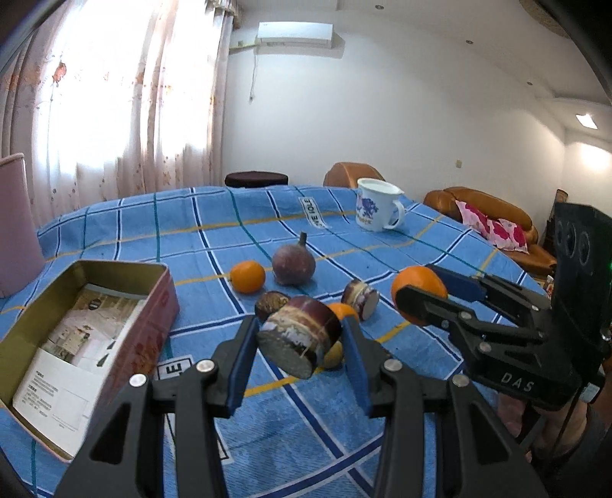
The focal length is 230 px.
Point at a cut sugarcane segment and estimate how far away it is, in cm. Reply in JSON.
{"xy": [298, 337], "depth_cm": 9.7}
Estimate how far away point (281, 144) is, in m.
2.289
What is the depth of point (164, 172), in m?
1.410
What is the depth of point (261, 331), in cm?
10.3
